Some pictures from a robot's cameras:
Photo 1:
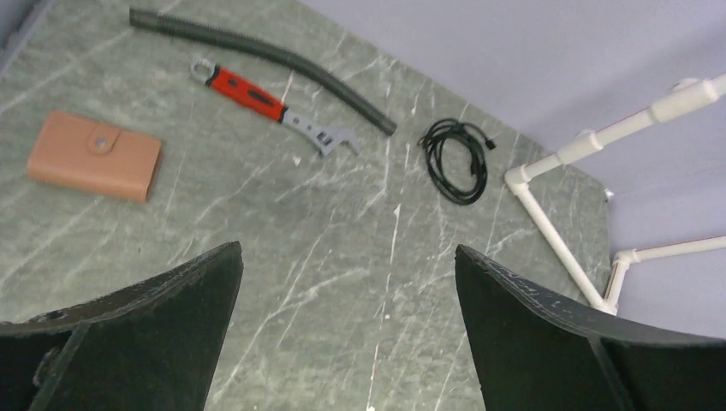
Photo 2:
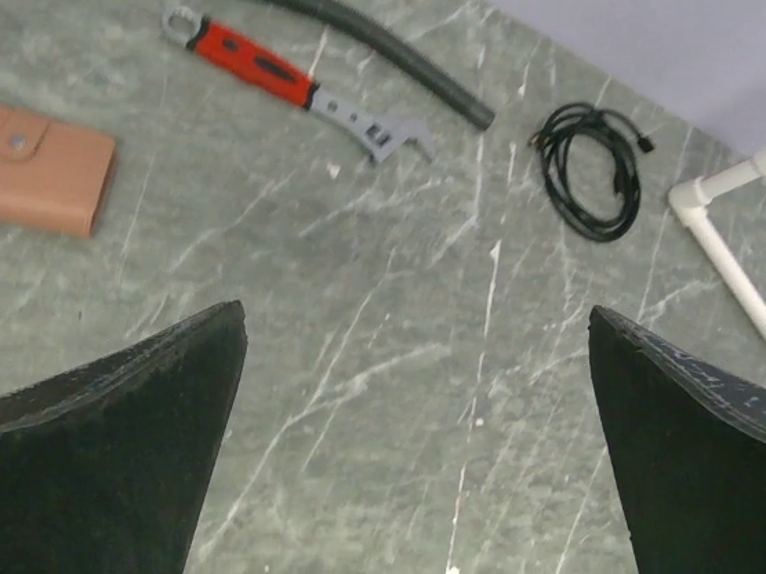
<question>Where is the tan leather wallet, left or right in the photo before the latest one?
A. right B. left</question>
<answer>B.</answer>
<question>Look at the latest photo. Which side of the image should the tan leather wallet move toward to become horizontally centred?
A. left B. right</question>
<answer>B.</answer>
